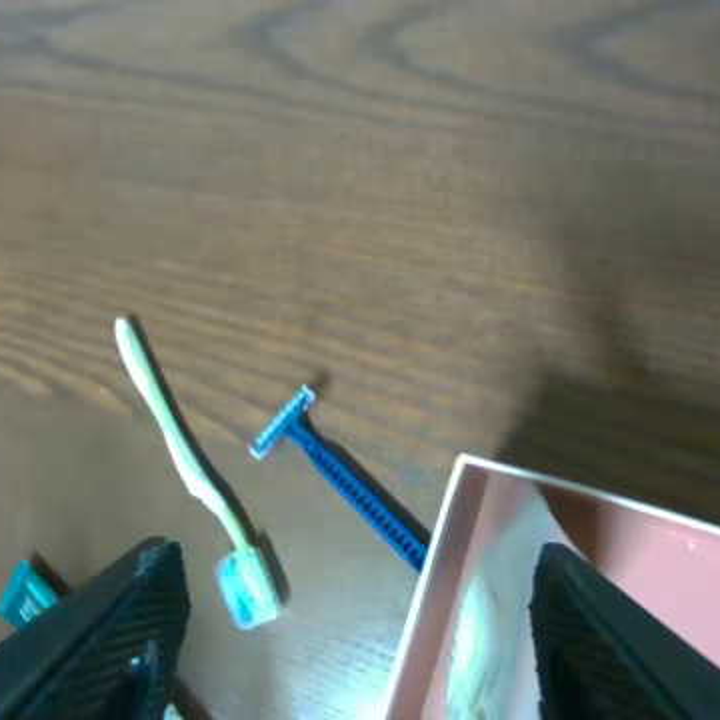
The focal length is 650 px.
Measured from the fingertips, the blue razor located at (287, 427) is 0.244 metres away.
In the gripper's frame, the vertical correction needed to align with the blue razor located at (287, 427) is 0.101 metres down.
